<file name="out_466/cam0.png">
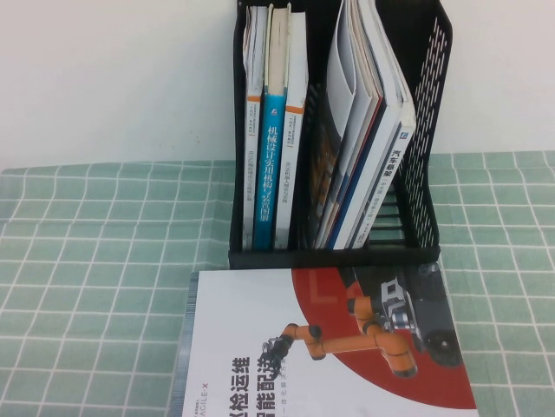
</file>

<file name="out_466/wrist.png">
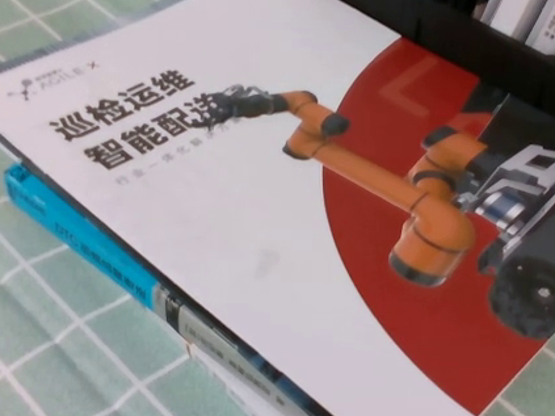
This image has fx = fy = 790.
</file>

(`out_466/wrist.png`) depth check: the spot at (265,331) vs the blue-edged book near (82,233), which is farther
The blue-edged book near (82,233).
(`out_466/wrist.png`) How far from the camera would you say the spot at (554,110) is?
Approximately 418 mm.
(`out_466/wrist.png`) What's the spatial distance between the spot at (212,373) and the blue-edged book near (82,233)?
Approximately 92 mm.
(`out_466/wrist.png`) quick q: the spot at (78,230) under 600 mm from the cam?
Yes.
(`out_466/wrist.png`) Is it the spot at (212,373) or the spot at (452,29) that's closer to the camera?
The spot at (212,373).
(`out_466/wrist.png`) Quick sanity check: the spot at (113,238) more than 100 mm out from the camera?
Yes.
